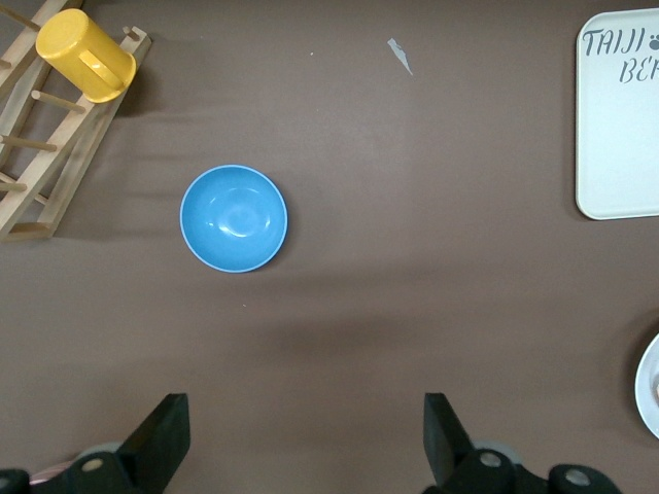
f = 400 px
The picture puts the blue bowl at a depth of 0.532 m.
To fit around the blue bowl, the fingers should spread 0.131 m.
